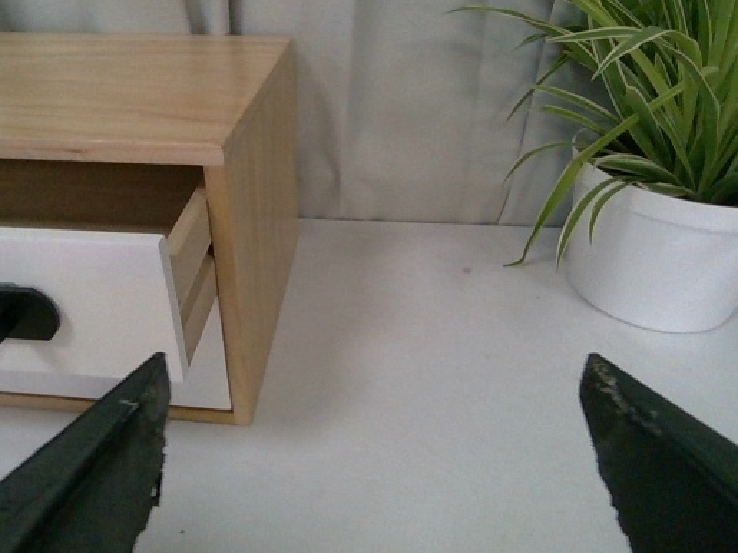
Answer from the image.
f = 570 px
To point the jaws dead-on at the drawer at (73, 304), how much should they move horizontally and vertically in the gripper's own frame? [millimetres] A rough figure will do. left by 116 mm, down by 81 mm
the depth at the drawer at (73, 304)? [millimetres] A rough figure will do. 251 mm
